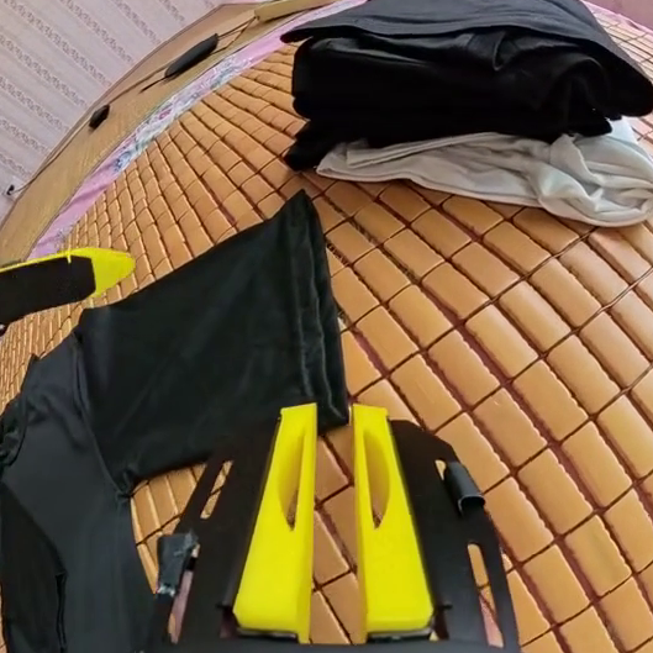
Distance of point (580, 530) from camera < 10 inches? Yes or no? Yes
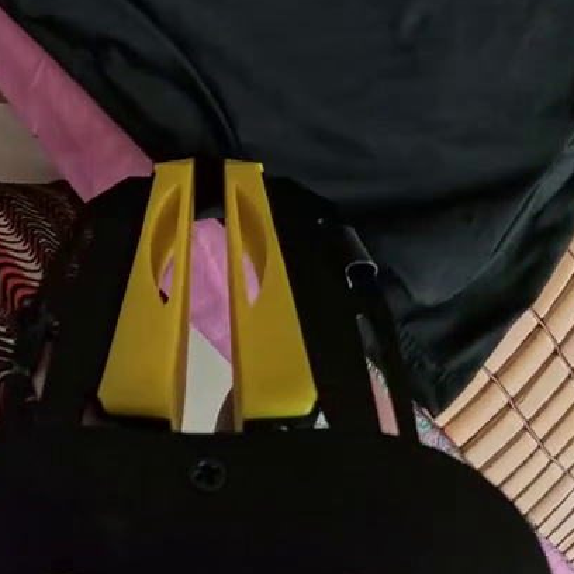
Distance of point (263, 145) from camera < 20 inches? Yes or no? Yes
